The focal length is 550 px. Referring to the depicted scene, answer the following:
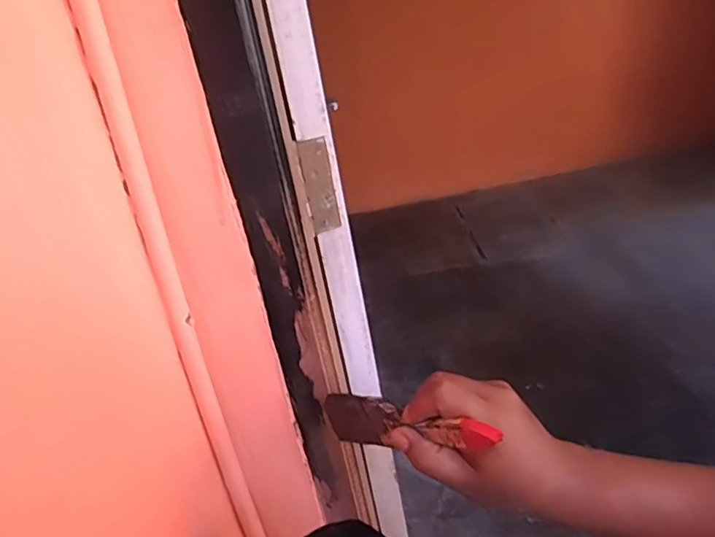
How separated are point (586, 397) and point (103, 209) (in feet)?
4.345

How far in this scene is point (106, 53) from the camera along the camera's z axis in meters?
0.377

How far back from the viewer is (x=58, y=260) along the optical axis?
1.272 ft

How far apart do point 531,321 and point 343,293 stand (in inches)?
54.67

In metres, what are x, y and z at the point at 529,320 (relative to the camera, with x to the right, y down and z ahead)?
(0.584, 0.177, 1.851)

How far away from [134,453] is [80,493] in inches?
1.92

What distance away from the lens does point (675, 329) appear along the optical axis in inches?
66.14

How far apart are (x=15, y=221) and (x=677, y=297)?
1.975 metres

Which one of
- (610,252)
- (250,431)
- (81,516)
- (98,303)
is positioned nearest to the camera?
(81,516)

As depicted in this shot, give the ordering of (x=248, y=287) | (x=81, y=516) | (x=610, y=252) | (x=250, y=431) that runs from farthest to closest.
(x=610, y=252), (x=250, y=431), (x=248, y=287), (x=81, y=516)

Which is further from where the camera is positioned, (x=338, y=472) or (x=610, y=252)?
(x=610, y=252)

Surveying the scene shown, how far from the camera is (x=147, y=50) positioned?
15.04 inches

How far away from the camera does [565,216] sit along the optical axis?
8.189 ft

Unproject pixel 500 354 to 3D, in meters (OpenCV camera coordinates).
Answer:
(0.477, 0.287, 1.824)

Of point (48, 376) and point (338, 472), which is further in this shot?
point (338, 472)

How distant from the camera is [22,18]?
34.6 cm

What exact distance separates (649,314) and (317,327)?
162.2 centimetres

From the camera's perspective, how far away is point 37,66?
1.177 feet

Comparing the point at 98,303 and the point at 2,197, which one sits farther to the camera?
the point at 98,303

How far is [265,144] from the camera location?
1.387 ft

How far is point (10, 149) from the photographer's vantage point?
36.2cm

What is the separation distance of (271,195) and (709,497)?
1.234 ft

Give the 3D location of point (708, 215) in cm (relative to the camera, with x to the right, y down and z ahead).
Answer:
(132.9, -20.0, 206.2)
